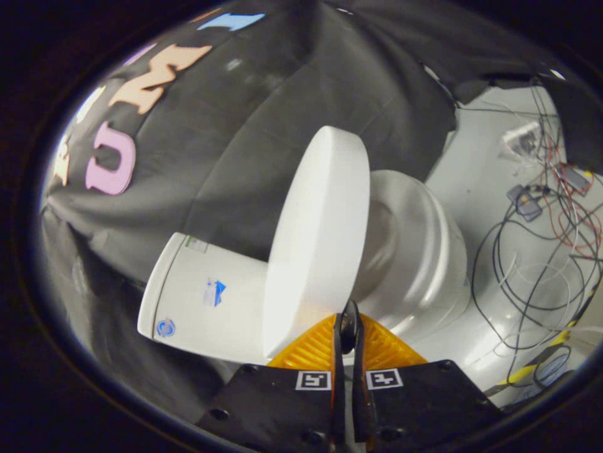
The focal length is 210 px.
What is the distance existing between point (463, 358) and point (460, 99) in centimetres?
123.6

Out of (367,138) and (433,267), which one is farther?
(367,138)

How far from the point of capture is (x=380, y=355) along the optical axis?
0.078 meters

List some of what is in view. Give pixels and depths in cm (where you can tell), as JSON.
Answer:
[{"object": "tank", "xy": [203, 292], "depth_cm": 41.5}, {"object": "bowl", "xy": [423, 251], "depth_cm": 19.6}, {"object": "toilet lid", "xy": [316, 239]}, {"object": "pale floor", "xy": [473, 170], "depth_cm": 52.6}]

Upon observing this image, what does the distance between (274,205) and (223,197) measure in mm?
187

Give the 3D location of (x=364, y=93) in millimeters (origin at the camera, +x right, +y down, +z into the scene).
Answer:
(195, -569, 583)

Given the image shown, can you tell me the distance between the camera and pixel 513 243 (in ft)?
1.030

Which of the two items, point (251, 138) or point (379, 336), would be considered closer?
point (379, 336)

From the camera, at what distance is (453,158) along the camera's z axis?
631 millimetres

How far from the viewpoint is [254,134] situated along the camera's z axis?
61.9 centimetres

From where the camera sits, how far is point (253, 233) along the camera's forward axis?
0.773m

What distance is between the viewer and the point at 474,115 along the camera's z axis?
0.579 metres

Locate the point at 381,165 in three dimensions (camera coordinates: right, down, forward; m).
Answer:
(0.296, -0.273, 0.717)

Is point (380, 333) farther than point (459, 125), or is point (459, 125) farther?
point (459, 125)

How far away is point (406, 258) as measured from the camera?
0.702 feet

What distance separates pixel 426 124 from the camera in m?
0.632

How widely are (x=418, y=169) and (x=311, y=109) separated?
511 millimetres

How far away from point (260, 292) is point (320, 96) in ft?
2.377
